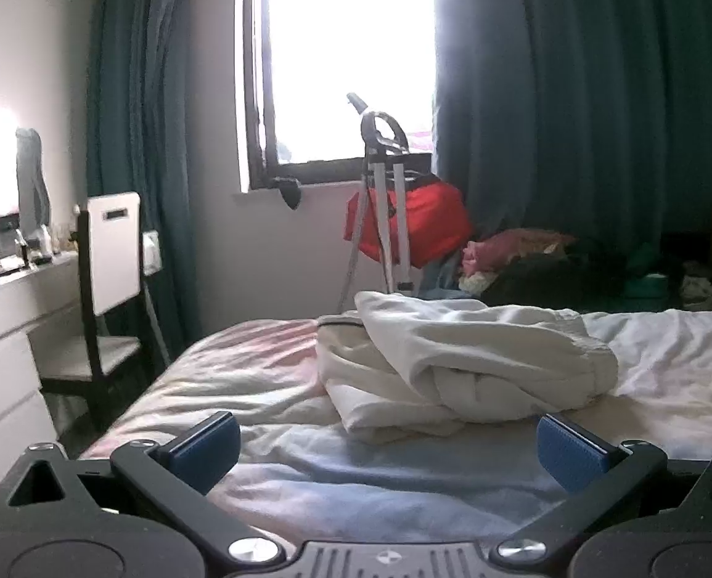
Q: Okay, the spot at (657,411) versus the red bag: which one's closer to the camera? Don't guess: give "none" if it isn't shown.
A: The spot at (657,411)
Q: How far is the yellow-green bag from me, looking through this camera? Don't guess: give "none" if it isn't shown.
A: none
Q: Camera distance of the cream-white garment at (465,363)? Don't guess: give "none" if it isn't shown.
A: About 52.2 cm
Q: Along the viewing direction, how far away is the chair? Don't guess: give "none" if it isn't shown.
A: About 128.8 cm
